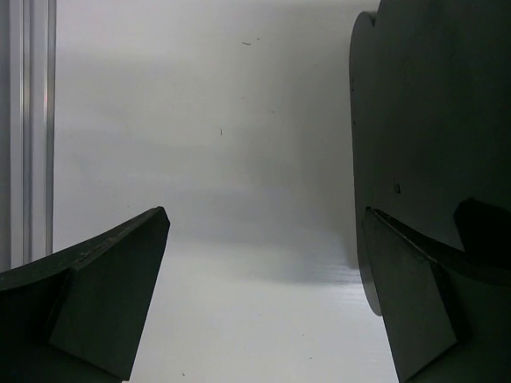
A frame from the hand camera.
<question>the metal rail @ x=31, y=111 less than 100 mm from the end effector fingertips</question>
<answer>no</answer>
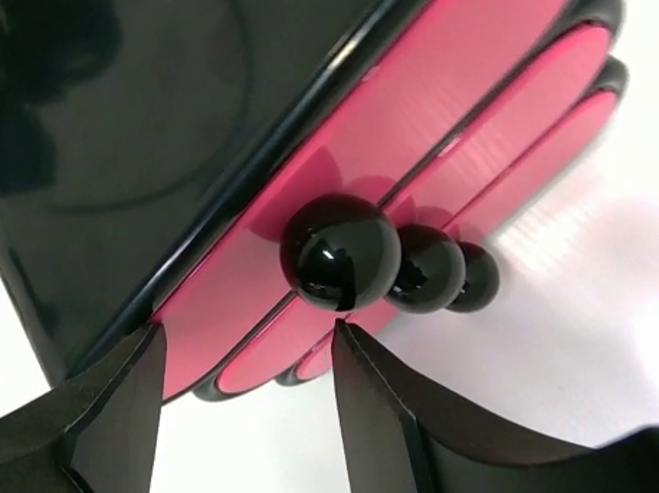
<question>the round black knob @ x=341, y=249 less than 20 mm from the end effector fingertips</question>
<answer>no</answer>
